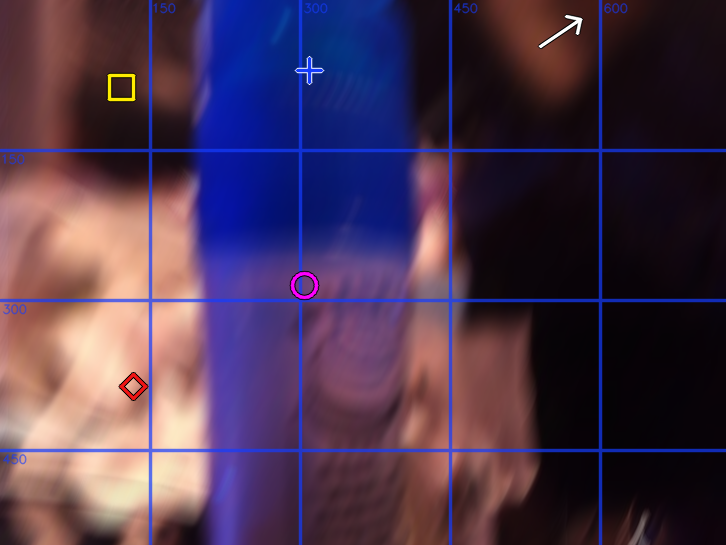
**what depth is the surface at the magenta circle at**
I'd estimate 6.8 centimeters.

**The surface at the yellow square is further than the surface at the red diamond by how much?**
13.5 centimeters more distance.

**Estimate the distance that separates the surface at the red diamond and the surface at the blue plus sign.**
Looks like 19.6 centimeters.

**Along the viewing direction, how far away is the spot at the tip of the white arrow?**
Roughly 38.6 centimeters from the viewpoint.

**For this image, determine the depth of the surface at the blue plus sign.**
Approximately 7.0 centimeters.

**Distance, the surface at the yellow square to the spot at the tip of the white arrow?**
It's about 33.5 centimeters.

